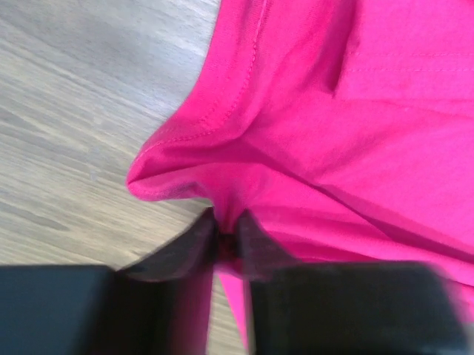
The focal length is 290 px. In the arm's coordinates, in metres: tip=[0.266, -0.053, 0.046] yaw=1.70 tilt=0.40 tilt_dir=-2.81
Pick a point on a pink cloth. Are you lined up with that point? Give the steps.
Pink cloth: at (324, 121)
Where the gripper would land: (227, 213)
Offset right in the picture ≈ 0.049 m
Offset up in the picture ≈ 0.041 m
Picture right, in the arm's axes = (cos(yaw), sin(yaw)) = (cos(1.70), sin(1.70)) = (-0.129, 0.992)
Picture up, in the arm's axes = (-sin(yaw), cos(yaw)) = (-0.992, -0.129)
Move = offset right · picture right + offset up · picture up = 0.049 · (-0.129, 0.992) + 0.041 · (-0.992, -0.129) = (-0.047, 0.043) m
New position = tip + move = (0.266, -0.053) + (-0.047, 0.043) = (0.219, -0.010) m
Distance to move = √((-0.047)² + 0.043²) = 0.064 m
Lined up (within 0.02 m)? 0.064 ≥ 0.02, so no
